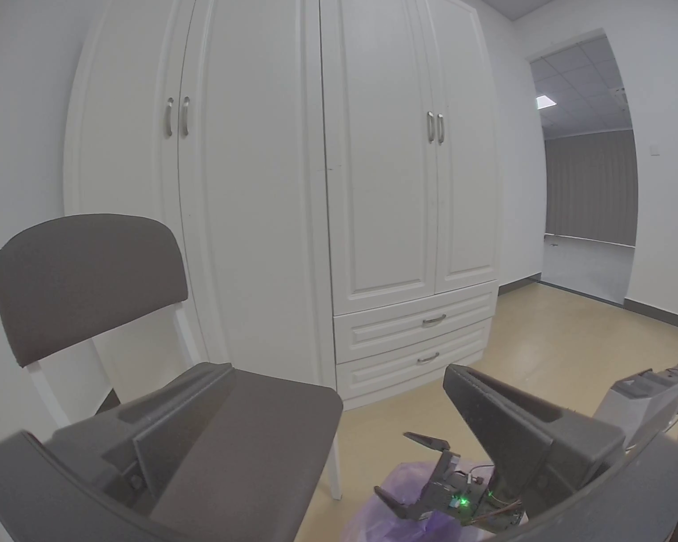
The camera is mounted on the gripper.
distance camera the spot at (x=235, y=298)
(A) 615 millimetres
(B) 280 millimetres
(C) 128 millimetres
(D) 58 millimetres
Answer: (A) 615 millimetres
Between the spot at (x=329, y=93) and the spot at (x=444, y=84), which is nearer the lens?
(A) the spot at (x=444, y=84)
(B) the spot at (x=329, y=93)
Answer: (B) the spot at (x=329, y=93)
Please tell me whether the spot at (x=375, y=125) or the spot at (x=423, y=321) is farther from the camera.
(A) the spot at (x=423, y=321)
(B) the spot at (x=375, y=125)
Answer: (A) the spot at (x=423, y=321)
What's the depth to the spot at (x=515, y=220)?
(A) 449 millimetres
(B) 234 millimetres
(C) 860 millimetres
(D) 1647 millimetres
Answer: (D) 1647 millimetres
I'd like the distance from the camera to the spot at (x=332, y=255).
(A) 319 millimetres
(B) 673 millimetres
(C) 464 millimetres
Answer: (B) 673 millimetres
